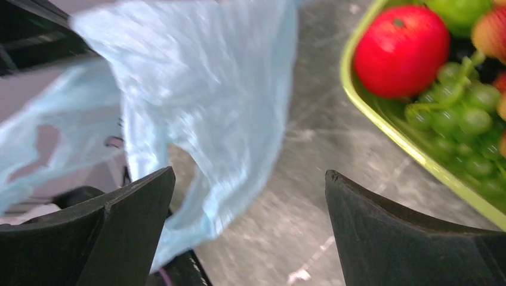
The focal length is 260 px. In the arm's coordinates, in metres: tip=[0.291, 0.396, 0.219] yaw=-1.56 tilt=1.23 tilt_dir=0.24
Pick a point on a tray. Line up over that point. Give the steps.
Tray: at (419, 150)
Spot straight below the gripper: (346, 196)
Error right in the picture ~ 0.083 m
Error up in the picture ~ 0.027 m
Picture right, in the arm's axes = (cos(yaw), sin(yaw)) = (cos(-1.56), sin(-1.56)) = (0.011, -1.000)
Picture up, in the arm's axes = (-sin(yaw), cos(yaw)) = (1.000, 0.011)
Move = error right * picture right + error up * picture up = 0.083 * (0.011, -1.000) + 0.027 * (1.000, 0.011) = (0.028, -0.083) m
New position = tip + move = (0.291, 0.396) + (0.028, -0.083) = (0.319, 0.313) m
Length of the move = sqrt(0.028**2 + (-0.083)**2) = 0.088 m
Lined up before moving (within 0.02 m)? 0.088 >= 0.02, so no
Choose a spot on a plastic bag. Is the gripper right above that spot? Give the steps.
Plastic bag: at (199, 55)
Spot straight below the gripper: (346, 196)
Error right in the picture ~ -0.043 m
Error up in the picture ~ 0.093 m
Picture right, in the arm's axes = (cos(yaw), sin(yaw)) = (cos(-1.56), sin(-1.56)) = (0.011, -1.000)
Picture up, in the arm's axes = (-sin(yaw), cos(yaw)) = (1.000, 0.011)
Move = error right * picture right + error up * picture up = -0.043 * (0.011, -1.000) + 0.093 * (1.000, 0.011) = (0.093, 0.044) m
New position = tip + move = (0.291, 0.396) + (0.093, 0.044) = (0.384, 0.440) m
Length of the move = sqrt(0.093**2 + 0.044**2) = 0.103 m
Lined up (within 0.02 m)? 0.103 >= 0.02, so no
